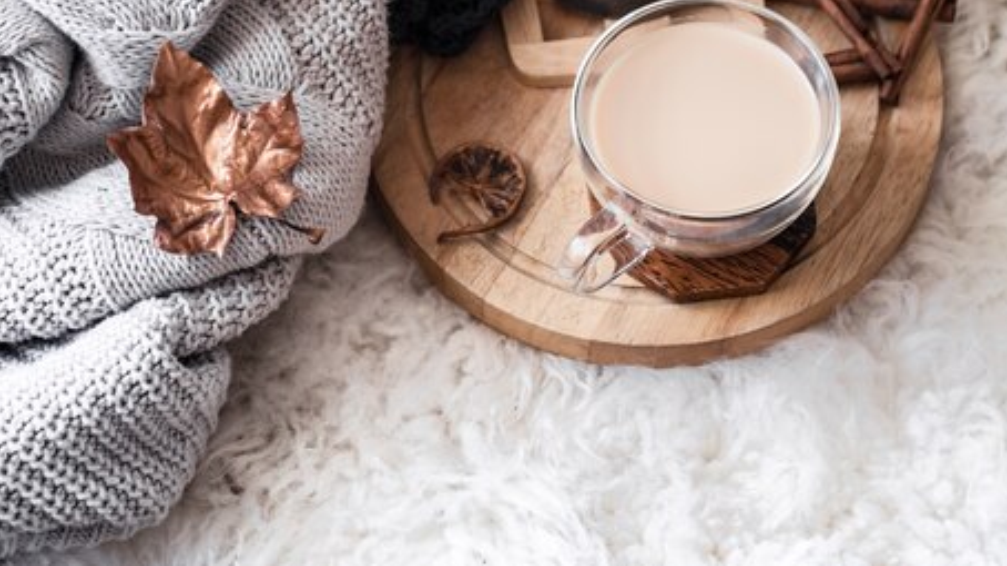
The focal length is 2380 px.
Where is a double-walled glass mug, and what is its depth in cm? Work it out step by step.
Pixel: (664, 223)
Edge pixels: (584, 291), (784, 18)
Size in pixels = √((784 - 584)² + (291 - 18)²) = 338 px
Physical size ≈ 12.5 cm
Depth = focal length · physical size / size in pixels = 2380 · 12.5 / 338 = 88.0 cm
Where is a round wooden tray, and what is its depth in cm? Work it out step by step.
Pixel: (562, 203)
Edge pixels: (380, 198), (912, 220)
Size in pixels = √((912 - 380)² + (220 - 198)²) = 532 px
Physical size ≈ 20.5 cm
Depth = focal length · physical size / size in pixels = 2380 · 20.5 / 532 = 91.7 cm
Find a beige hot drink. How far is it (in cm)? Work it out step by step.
Pixel: (704, 118)
Edge pixels: (591, 109), (819, 129)
Size in pixels = √((819 - 591)² + (129 - 109)²) = 229 px
Physical size ≈ 8.6 cm
Depth = focal length · physical size / size in pixels = 2380 · 8.6 / 229 = 89.4 cm
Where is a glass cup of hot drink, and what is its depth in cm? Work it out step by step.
Pixel: (697, 134)
Edge pixels: (566, 278), (795, 25)
Size in pixels = √((795 - 566)² + (278 - 25)²) = 341 px
Physical size ≈ 12.7 cm
Depth = focal length · physical size / size in pixels = 2380 · 12.7 / 341 = 88.6 cm
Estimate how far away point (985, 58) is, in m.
0.976
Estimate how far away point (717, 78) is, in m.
0.904
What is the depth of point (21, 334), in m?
0.844
